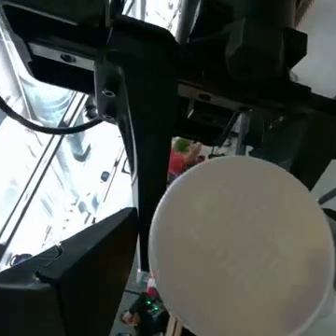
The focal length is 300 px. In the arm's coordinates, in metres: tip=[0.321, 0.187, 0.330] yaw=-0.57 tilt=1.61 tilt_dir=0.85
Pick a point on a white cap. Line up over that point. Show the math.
White cap: pixel (236, 244)
Going straight down, the gripper lands at: (233, 222)
Error right in the image ≈ 0.007 m
Error up in the image ≈ -0.036 m
Image right, in the arm's axes = (cos(yaw), sin(yaw)) = (cos(-0.57), sin(-0.57)) = (0.842, -0.540)
Image up, in the arm's axes = (-sin(yaw), cos(yaw)) = (0.540, 0.842)
Move = error right × image right + error up × image up = 0.007 × (0.842, -0.540) + (-0.036) × (0.540, 0.842) = (-0.014, -0.034) m
Target = tip + move = (0.321, 0.187) + (-0.014, -0.034) = (0.307, 0.153) m
Length of the move = √((-0.014)² + (-0.034)²) = 0.037 m
Already lined up (within 0.02 m)? 0.037 ≥ 0.02, so no
